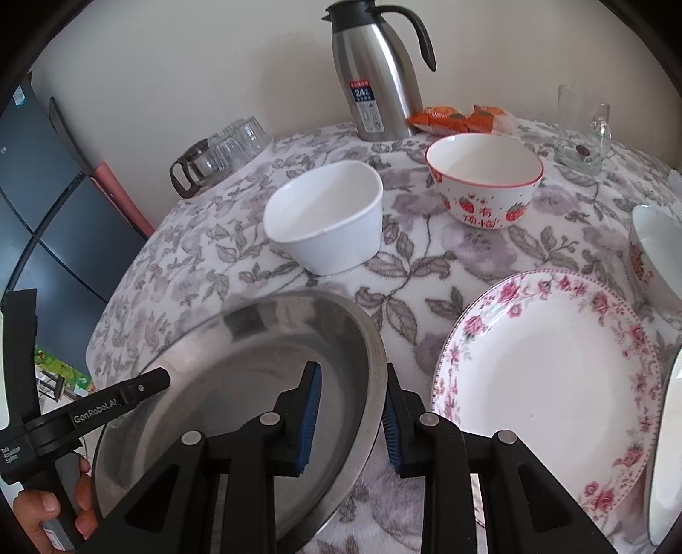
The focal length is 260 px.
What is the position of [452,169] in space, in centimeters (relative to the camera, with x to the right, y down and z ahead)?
(11.6, -14.2, 24.2)

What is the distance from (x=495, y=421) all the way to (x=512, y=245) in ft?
0.50

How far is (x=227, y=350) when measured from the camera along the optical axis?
19.1 centimetres

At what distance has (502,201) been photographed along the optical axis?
0.17 meters

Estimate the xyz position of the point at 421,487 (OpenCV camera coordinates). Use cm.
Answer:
(4.6, 11.5, 12.6)

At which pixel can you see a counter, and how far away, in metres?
(426, 264), 0.215 metres

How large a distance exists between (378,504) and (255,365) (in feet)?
0.41

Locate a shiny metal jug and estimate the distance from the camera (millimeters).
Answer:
[375, 85], 293 millimeters

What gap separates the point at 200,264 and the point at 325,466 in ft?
1.08

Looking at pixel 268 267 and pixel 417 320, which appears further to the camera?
pixel 268 267

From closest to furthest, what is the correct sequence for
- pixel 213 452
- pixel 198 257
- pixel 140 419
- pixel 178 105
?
pixel 213 452 < pixel 140 419 < pixel 198 257 < pixel 178 105

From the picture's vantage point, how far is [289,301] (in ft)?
0.57

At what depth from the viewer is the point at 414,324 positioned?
0.19 meters

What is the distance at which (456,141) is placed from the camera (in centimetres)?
22.1

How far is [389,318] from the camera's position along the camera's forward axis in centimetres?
19.9

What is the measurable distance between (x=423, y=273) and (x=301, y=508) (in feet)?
0.63

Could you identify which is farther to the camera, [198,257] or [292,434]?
[198,257]

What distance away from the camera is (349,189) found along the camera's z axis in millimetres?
255

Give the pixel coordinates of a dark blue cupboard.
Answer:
(47, 200)

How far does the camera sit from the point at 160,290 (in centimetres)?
34.7

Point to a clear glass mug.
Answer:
[584,128]
